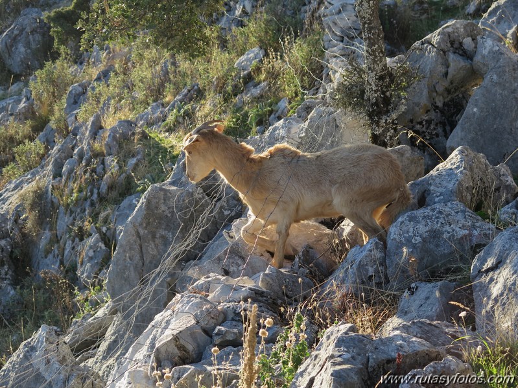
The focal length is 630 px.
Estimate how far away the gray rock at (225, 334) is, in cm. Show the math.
Opposite edges: (212, 334), (243, 334)
Actual size ≈ 25.9 cm
Size in pixels = 243 - 212 = 31 px
Depth = focal length · actual size / size in pixels = 630 · 25.9 / 31 = 526.4 cm
